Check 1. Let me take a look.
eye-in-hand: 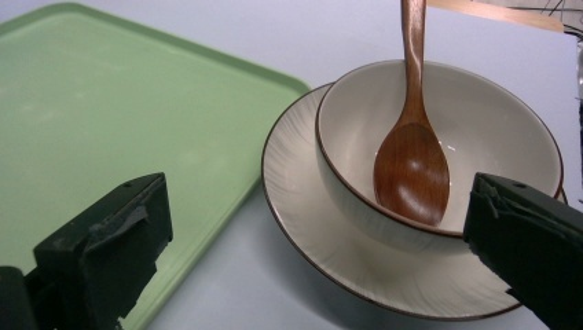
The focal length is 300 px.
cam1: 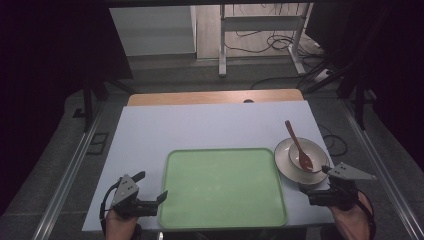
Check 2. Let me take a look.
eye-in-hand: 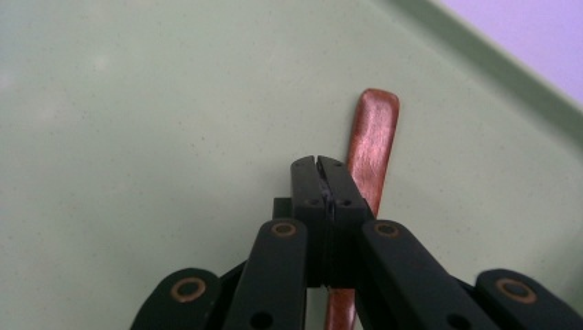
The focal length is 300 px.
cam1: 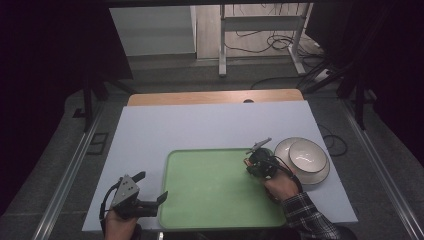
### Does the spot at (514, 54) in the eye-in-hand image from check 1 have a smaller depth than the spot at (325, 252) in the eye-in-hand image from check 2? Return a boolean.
False

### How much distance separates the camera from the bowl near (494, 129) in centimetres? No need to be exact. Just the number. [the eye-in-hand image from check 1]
17

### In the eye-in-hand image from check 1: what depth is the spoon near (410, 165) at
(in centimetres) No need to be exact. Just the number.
16

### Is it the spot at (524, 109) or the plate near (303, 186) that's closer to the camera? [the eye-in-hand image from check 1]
spot at (524, 109)

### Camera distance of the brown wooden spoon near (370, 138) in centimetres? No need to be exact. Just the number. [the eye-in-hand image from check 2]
12

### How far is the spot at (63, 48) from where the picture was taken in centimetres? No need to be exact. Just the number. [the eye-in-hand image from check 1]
33

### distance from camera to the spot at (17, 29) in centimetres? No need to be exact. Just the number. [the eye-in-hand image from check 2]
13

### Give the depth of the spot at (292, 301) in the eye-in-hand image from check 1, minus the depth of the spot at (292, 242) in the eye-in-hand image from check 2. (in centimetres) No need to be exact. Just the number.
11

